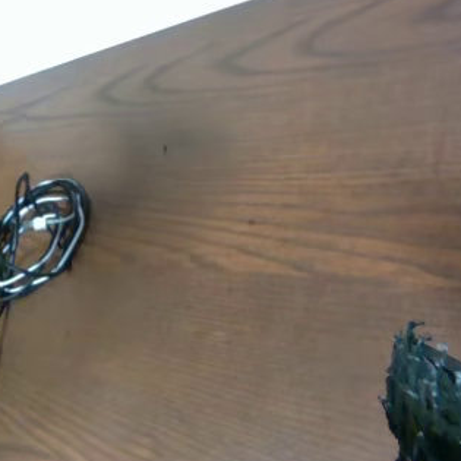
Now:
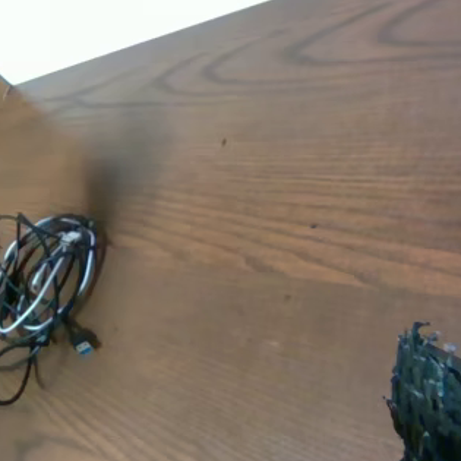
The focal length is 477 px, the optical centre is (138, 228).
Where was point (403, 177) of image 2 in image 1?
[327, 174]
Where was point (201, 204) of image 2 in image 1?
[146, 208]
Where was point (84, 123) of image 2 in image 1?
[28, 136]
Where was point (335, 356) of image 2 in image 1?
[275, 340]
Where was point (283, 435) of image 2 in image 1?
[231, 418]
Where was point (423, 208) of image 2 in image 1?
[346, 201]
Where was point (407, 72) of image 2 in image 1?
[327, 79]
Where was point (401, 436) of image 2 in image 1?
on the gripper
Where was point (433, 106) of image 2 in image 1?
[351, 109]
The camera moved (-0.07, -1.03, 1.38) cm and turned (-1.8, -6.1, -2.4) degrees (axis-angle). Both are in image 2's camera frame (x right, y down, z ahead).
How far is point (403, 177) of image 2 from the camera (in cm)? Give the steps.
In image 1: (327, 174)
Lens distortion: small
With the camera's turn undone = (327, 174) rotated by (1.8, 6.1, 2.4) degrees = (392, 165)
Disparity in y = 165 − 177 = -12 px
Pixels from centre = 165 − 228 = -63 px
Depth = (focal length × move down − pixels from centre × move ahead) ÷ disparity = (477 × (-1.03) − (-63) × 1.38) ÷ (-12) = (-491.31 − (-86.94)) ÷ (-12) = -404.37 ÷ (-12) = 33.7 cm
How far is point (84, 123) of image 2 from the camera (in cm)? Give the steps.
In image 1: (28, 136)
Lens distortion: small
With the camera's turn undone = (28, 136) rotated by (1.8, 6.1, 2.4) degrees = (84, 119)
Disparity in y = 119 − 123 = -4 px, too small to triangulate
Depth by eye ≈ 71.0 cm
